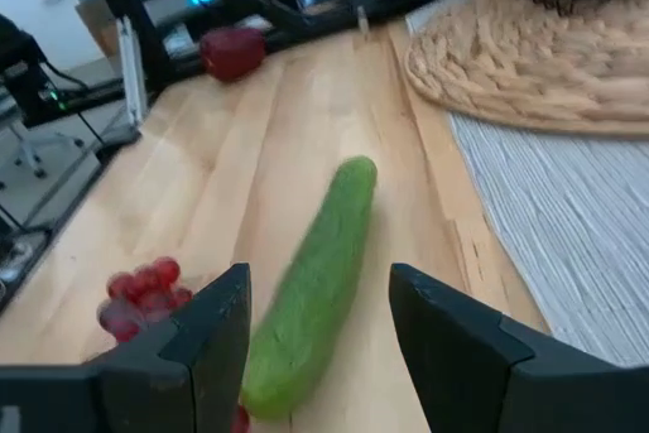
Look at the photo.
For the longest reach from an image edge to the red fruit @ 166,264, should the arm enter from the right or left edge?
right
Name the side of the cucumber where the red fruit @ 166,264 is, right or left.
left
